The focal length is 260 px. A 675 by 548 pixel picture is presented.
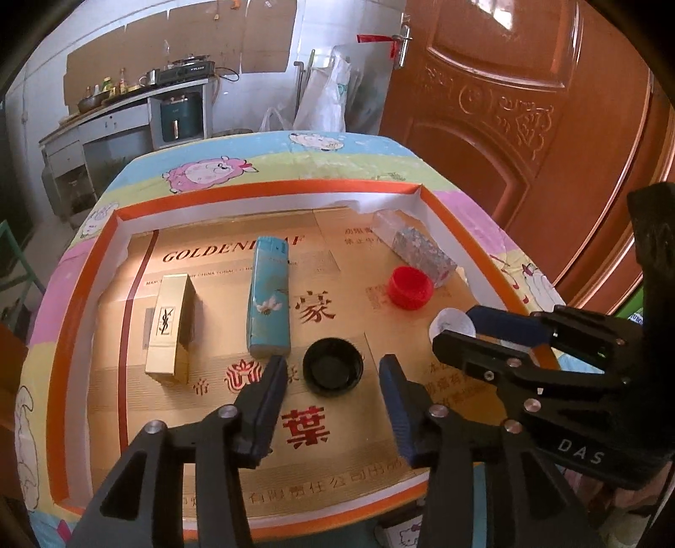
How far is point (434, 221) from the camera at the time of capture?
0.228m

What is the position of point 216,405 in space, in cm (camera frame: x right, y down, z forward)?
(-6.0, 5.6, 11.3)

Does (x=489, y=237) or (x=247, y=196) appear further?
(x=489, y=237)

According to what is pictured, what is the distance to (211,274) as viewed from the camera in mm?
163

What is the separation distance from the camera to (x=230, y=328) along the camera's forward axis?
14.0cm

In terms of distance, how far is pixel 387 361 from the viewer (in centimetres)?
11.2

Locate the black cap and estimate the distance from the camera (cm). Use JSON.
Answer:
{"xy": [332, 366], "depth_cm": 12.9}

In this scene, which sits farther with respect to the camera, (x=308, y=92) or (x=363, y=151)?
(x=308, y=92)

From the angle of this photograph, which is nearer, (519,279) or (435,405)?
(435,405)

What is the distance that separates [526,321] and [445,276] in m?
0.071

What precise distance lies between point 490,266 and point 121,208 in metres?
0.312

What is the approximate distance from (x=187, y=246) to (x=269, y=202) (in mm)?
79

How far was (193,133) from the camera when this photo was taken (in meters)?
1.141

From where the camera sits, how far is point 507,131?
0.409 metres

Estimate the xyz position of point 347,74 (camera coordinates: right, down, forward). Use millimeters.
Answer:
(62, -1135, 977)

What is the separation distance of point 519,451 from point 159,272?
0.221 meters

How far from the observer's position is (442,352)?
13.0 cm

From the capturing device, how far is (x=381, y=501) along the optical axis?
7.4 cm
